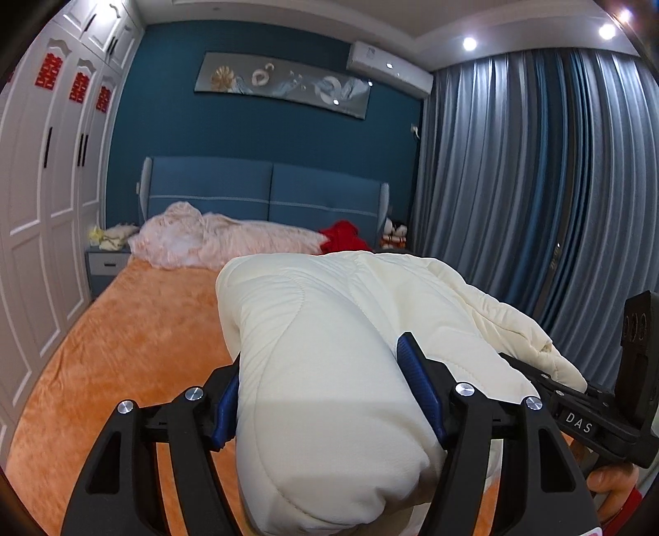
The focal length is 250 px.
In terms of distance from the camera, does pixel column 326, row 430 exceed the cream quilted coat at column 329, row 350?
No

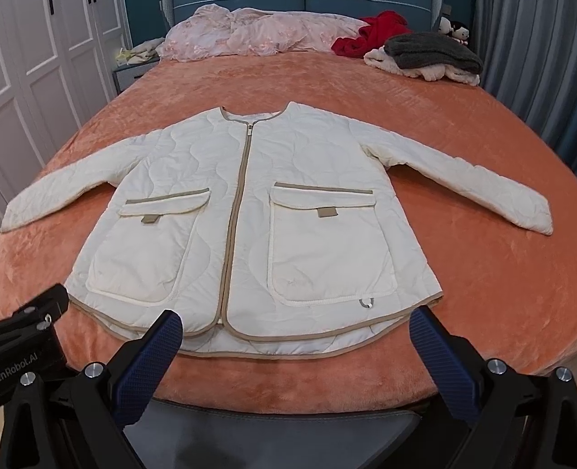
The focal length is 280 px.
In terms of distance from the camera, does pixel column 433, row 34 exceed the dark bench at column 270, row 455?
Yes

